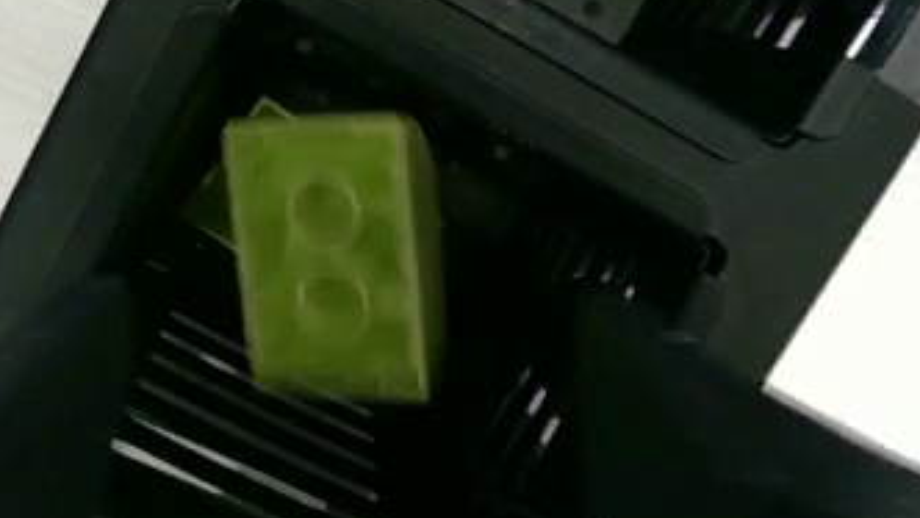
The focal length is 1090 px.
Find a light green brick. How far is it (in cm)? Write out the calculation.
Position in the image: (331, 189)
Edge pixels: (329, 116), (340, 393)
Apparent size = sqrt((340 - 329)**2 + (393 - 116)**2) = 277 px
Actual size ~ 3.7 cm
Distance = focal length * actual size / apparent size = 1090 * 3.7 / 277 = 14.6 cm
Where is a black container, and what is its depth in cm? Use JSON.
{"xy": [669, 84], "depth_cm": 14.6}
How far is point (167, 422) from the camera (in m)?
0.182
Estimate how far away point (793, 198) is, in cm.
14.9
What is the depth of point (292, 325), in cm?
14.3
